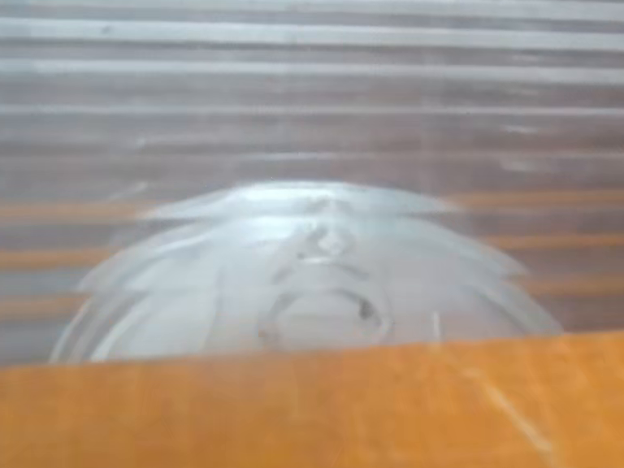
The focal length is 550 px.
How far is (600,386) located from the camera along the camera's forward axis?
0.056 meters

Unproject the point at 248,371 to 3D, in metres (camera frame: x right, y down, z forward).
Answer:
(-0.006, 0.013, 0.052)

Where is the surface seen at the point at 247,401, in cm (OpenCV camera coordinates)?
(-0.6, 1.5, 5.0)

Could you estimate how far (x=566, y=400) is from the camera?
55 mm

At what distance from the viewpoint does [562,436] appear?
0.173ft

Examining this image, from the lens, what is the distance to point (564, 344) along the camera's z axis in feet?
0.193

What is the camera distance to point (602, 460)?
0.052m

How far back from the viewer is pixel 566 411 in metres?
0.054

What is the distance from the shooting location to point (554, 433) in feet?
0.173

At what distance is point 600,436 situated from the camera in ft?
0.175

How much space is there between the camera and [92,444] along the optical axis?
0.046 m
